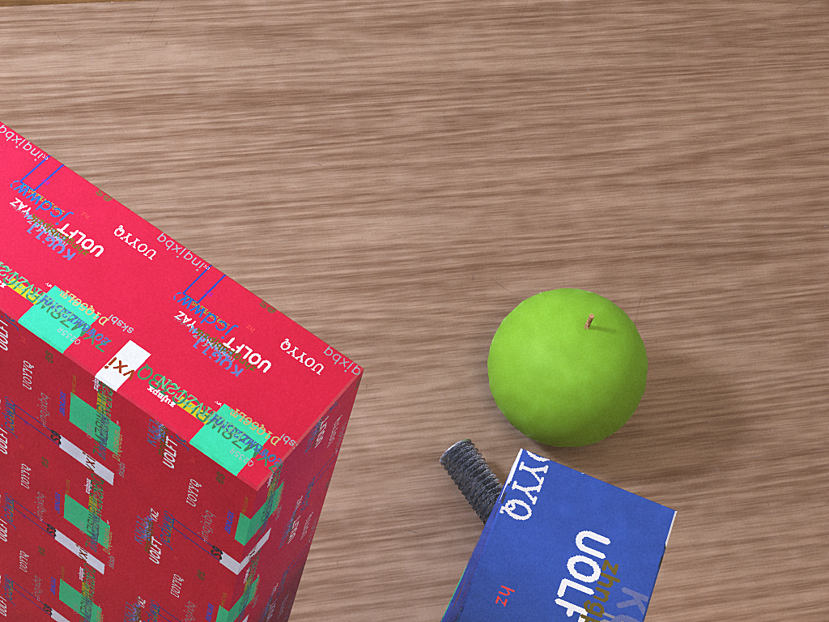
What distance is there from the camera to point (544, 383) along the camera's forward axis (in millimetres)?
894

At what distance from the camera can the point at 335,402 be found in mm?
551

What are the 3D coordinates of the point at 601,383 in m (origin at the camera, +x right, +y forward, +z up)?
(0.092, 0.894, -0.036)

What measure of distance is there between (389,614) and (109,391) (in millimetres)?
366

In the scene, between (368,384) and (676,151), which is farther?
(676,151)

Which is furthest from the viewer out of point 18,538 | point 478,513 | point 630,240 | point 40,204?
point 630,240

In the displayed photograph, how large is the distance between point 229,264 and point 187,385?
0.435 m

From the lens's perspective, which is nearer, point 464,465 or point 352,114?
point 464,465

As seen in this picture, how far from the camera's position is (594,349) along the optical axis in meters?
0.896

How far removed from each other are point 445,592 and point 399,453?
0.260 ft

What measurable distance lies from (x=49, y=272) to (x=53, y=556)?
138mm

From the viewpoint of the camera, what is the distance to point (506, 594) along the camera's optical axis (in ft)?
2.077

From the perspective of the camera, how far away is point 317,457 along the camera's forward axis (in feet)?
1.891

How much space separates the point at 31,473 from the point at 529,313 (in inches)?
13.98

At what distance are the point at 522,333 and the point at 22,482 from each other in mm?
342

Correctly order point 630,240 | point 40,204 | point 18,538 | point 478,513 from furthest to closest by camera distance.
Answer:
point 630,240
point 478,513
point 18,538
point 40,204

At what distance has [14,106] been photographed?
1008 mm

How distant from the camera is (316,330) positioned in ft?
3.154

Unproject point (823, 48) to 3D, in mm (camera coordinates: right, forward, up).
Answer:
(259, 1153, 166)

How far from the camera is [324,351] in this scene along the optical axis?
0.559 meters

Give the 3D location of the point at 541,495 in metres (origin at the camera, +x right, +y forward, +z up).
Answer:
(0.046, 0.658, -0.067)

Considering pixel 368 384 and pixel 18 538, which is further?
pixel 368 384

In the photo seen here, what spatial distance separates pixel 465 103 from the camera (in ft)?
3.514
